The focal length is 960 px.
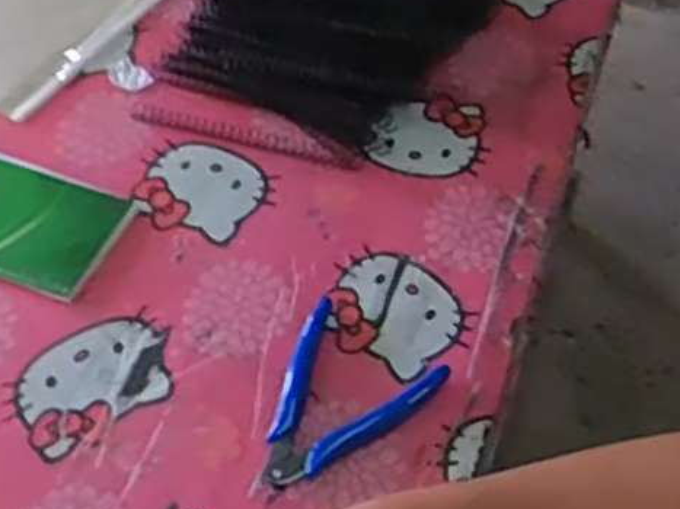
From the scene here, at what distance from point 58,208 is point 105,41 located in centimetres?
15.0

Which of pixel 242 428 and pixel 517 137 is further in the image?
pixel 517 137

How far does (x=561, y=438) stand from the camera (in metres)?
1.401

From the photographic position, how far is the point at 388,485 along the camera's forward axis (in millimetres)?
498

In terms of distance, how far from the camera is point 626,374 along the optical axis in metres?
1.466

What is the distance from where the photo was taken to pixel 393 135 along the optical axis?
0.639 m

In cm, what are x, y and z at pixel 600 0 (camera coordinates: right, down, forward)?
(19.7, -19.2, 72.0)

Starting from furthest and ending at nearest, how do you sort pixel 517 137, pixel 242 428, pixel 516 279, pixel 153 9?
pixel 153 9
pixel 517 137
pixel 516 279
pixel 242 428

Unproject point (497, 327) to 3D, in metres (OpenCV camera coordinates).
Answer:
(0.091, 0.042, 0.548)

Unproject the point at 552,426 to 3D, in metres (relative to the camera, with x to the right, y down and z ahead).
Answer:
(0.317, 0.257, 1.410)

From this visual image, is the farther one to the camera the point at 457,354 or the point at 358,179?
the point at 358,179

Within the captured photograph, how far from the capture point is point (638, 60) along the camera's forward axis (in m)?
1.845

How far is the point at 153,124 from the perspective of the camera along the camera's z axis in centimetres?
64.9

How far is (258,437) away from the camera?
20.11 inches

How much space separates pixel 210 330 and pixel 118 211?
0.359ft

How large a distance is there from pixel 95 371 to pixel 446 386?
7.75 inches

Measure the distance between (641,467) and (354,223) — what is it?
0.834ft

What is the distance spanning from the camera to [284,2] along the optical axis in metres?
0.669

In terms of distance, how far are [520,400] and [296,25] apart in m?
0.902

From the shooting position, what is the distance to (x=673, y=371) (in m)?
1.473

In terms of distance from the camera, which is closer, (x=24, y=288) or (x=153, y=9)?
(x=24, y=288)

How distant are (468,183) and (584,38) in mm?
165

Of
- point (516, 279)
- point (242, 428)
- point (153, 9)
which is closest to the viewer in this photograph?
point (242, 428)
